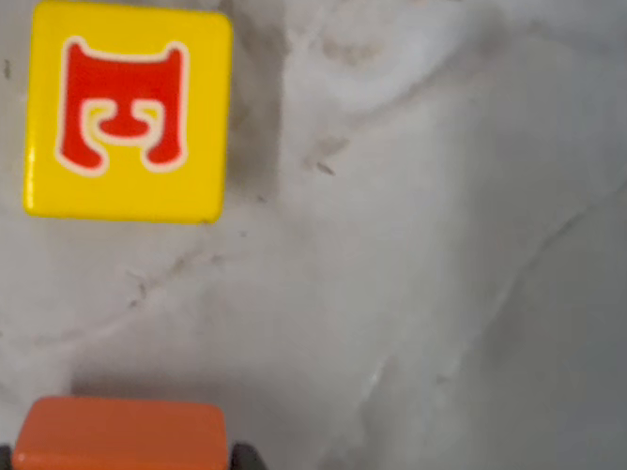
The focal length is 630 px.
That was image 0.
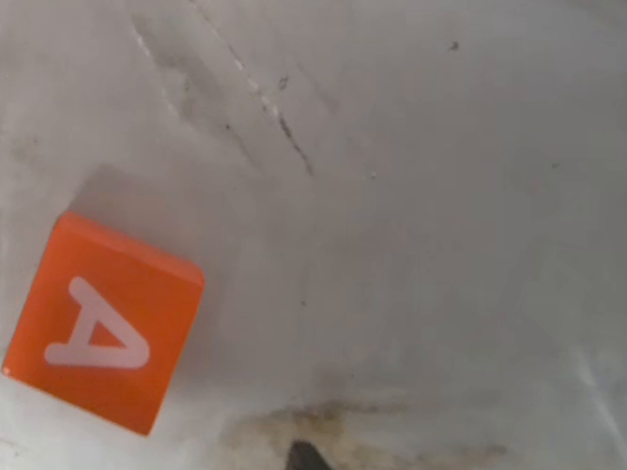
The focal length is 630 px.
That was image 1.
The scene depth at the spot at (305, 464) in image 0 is 0.124 m.
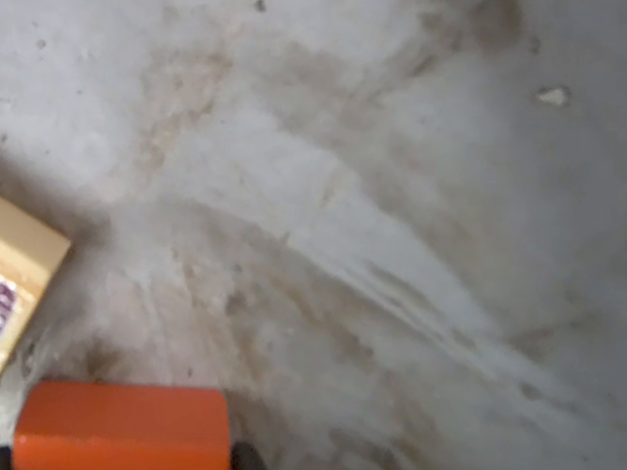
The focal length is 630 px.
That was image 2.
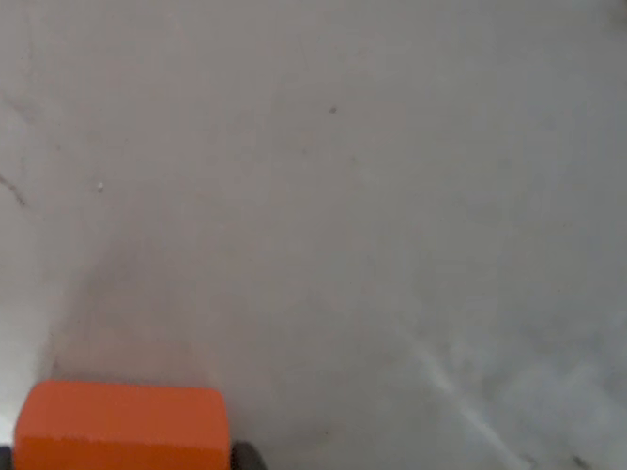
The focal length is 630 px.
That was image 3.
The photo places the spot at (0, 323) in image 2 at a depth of 0.078 m.
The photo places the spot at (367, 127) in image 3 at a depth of 0.096 m.
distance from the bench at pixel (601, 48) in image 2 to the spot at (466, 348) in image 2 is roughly 0.044 m
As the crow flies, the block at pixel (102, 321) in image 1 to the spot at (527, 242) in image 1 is 0.087 m.
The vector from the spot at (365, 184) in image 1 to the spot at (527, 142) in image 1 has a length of 0.034 m.
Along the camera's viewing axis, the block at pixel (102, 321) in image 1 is 0.114 m out.
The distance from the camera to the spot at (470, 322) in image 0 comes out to 0.133 m.
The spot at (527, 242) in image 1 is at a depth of 0.148 m.
